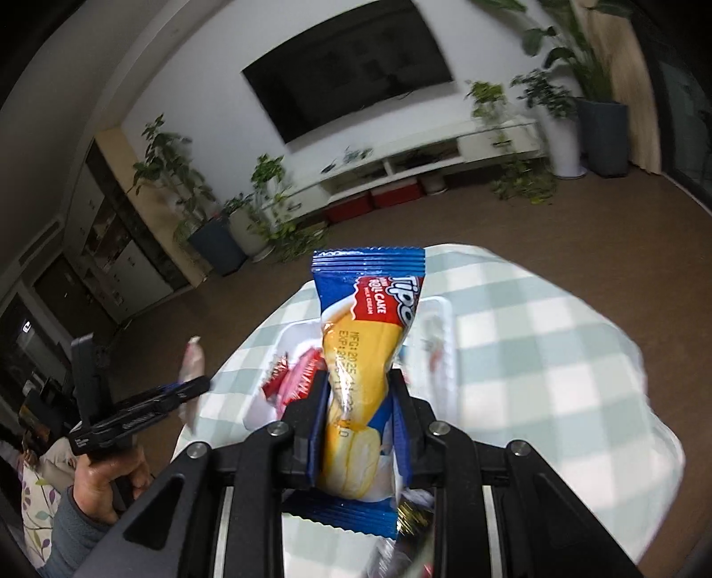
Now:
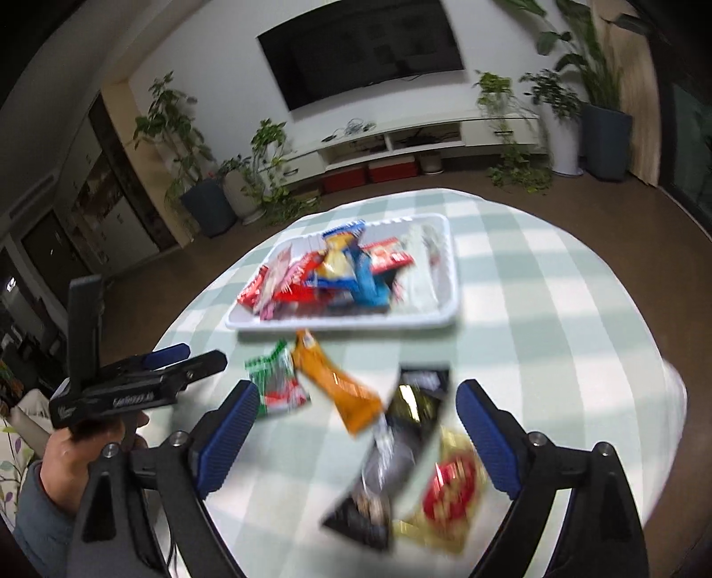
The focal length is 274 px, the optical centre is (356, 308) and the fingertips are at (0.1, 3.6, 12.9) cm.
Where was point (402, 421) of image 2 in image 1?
[400, 533]
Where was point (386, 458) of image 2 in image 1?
[386, 562]
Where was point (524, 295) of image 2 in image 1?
[525, 394]
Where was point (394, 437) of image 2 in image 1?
[393, 546]
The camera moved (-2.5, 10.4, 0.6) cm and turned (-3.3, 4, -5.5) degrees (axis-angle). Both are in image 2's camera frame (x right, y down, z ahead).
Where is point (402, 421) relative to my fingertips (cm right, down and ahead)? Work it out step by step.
Same point in image 1: (400, 533)
Lens distortion: too large to triangulate
Depth: about 17.3 cm
Right of the camera: about 3.1 cm
Down from the camera: about 7.7 cm
Offset = (right, down, depth) - fingertips = (3.1, 7.7, 17.3) - (0.1, 3.6, 12.9) = (3.0, 4.1, 4.4) cm
Between the fingers? no
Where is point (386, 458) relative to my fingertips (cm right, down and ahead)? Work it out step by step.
Same point in image 1: (386, 562)
Lens distortion: too large to triangulate
Depth: about 15.5 cm
Right of the camera: about 1.9 cm
Down from the camera: about 9.6 cm
Offset = (right, down, depth) - fingertips = (1.9, 9.6, 15.5) - (0.1, 3.6, 12.9) = (1.8, 6.0, 2.6) cm
Between the fingers? no
